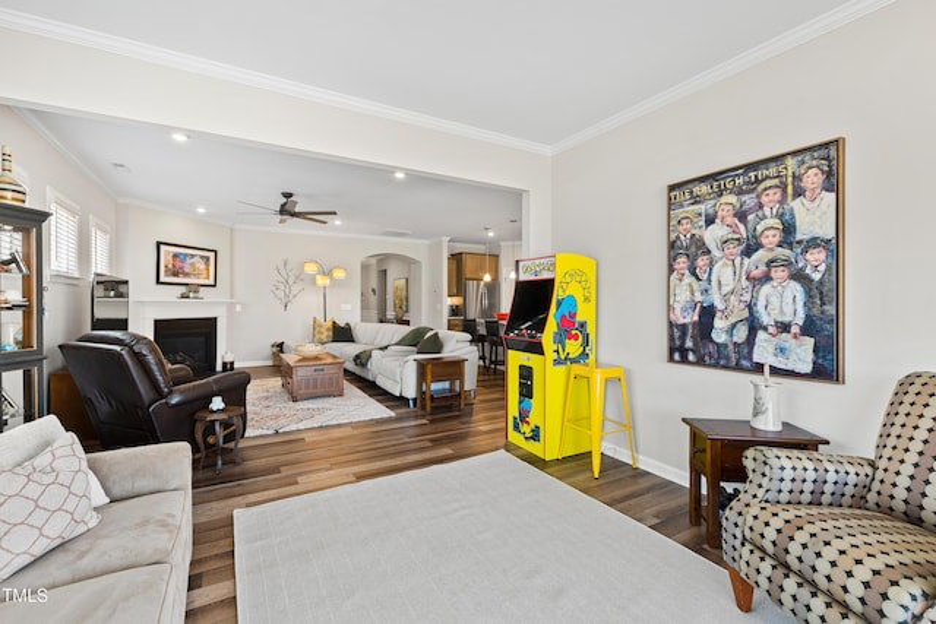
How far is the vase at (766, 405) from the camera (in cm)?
218.9
